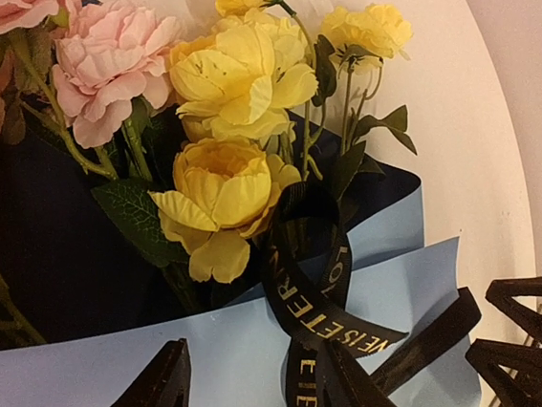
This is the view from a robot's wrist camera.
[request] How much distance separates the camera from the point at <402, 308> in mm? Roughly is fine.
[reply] 167 mm
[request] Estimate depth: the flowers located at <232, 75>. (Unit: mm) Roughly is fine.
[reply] 110 mm
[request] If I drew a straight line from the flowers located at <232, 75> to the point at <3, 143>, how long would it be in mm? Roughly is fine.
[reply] 117 mm
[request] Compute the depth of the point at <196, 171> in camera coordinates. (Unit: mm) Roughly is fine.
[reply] 128 mm
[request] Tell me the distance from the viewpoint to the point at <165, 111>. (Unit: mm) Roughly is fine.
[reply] 159 mm
